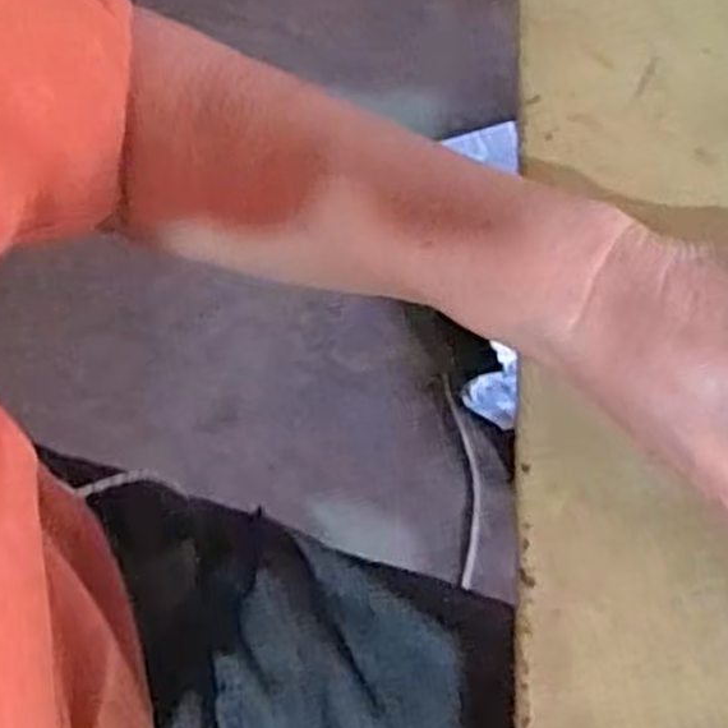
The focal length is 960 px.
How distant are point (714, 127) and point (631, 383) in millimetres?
147

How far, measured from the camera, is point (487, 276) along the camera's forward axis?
0.276 metres

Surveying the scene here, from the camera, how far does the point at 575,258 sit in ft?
0.883

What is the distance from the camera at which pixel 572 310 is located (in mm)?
265

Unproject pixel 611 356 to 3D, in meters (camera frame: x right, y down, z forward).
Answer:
(0.069, -0.002, 0.263)

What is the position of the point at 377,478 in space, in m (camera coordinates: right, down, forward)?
(0.018, 0.114, 1.032)

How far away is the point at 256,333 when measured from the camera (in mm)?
1147

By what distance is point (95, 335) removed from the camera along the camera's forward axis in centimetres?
114.1

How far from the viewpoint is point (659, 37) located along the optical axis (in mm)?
371

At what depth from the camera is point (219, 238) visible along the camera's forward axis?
0.340m

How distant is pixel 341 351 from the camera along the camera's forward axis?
1121 millimetres

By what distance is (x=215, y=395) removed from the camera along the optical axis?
110.5cm

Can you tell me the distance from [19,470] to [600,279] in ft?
0.586

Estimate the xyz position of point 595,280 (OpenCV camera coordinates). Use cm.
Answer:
(6.6, -2.4, 26.7)

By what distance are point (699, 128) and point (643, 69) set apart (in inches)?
1.33
